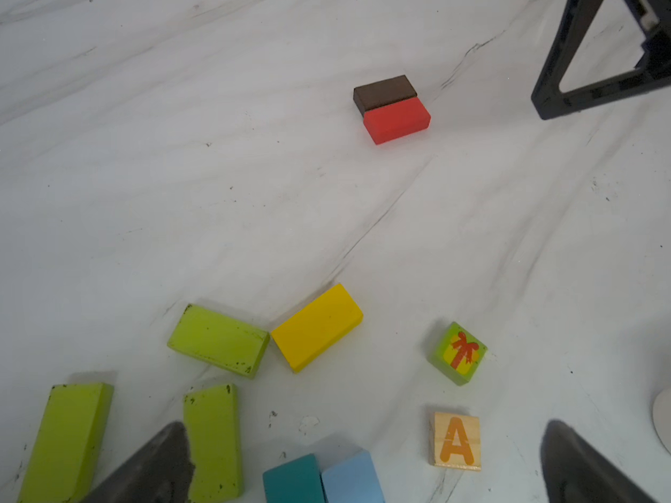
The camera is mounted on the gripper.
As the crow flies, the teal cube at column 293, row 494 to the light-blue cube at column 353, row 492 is 1.3 inches.
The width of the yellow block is 1.3 inches.
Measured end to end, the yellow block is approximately 2.4 inches.
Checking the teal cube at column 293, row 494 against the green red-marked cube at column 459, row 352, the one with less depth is the teal cube.
